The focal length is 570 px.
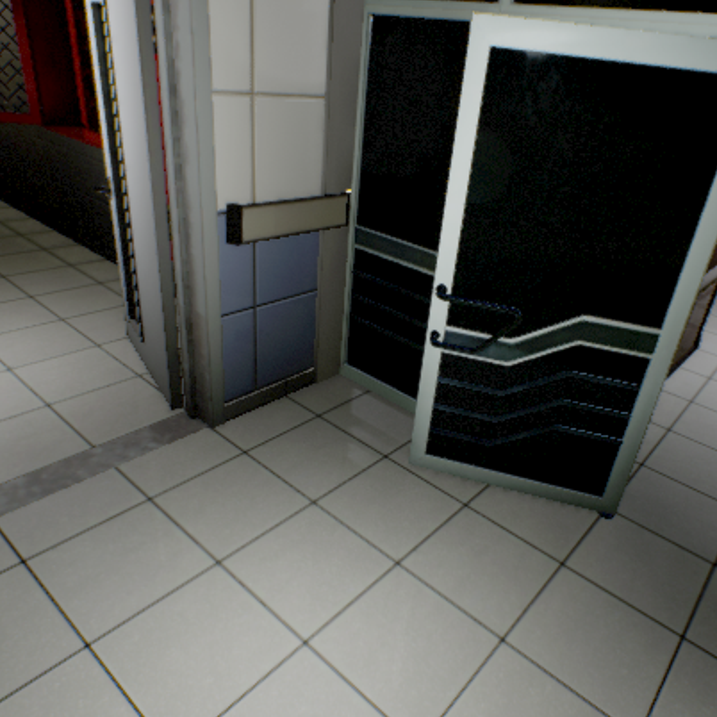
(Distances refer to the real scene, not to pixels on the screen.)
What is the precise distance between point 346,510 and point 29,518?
1.29 metres

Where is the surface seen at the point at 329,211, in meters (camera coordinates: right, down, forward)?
(-0.14, -0.78, 3.05)

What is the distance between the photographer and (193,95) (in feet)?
7.63

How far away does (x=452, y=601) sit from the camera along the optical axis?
7.10ft

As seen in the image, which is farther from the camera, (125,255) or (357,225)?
(125,255)

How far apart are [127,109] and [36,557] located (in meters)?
1.96

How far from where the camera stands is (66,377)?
3.42 m

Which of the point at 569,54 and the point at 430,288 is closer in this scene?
the point at 569,54

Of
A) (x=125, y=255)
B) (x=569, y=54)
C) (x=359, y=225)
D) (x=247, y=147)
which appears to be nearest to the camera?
(x=569, y=54)

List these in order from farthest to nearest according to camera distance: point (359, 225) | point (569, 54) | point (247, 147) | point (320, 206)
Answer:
point (359, 225) → point (320, 206) → point (247, 147) → point (569, 54)

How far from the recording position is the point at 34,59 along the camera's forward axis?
4329 millimetres

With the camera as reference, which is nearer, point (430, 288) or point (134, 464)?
point (134, 464)

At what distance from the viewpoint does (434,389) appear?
2.65 metres

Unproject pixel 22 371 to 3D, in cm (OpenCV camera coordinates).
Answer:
(-191, 8, 344)

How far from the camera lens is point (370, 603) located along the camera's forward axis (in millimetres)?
2140

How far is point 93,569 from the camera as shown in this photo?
2.22m

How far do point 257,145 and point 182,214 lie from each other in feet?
1.52

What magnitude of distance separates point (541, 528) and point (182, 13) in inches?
101

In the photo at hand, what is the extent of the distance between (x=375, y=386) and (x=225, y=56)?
1.89m

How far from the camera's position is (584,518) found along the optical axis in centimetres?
262

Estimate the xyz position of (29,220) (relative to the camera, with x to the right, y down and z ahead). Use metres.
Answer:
(-3.26, -1.38, 6.01)

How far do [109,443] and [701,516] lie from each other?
9.60 feet

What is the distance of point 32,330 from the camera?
3.90m
